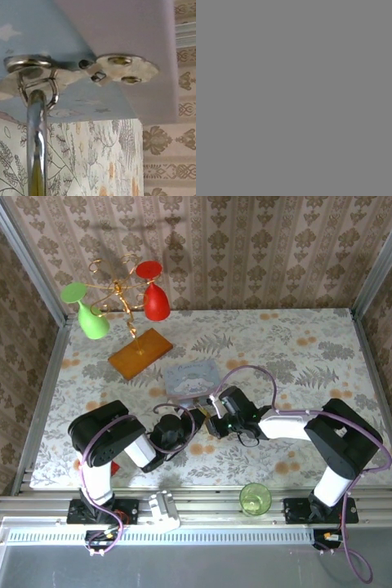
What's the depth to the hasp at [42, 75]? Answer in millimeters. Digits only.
74
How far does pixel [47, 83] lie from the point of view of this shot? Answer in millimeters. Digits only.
76
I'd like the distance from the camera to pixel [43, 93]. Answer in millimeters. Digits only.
78
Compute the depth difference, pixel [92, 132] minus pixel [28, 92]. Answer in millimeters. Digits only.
218
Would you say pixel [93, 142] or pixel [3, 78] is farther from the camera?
pixel [93, 142]
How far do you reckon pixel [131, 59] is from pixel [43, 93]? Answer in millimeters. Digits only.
23
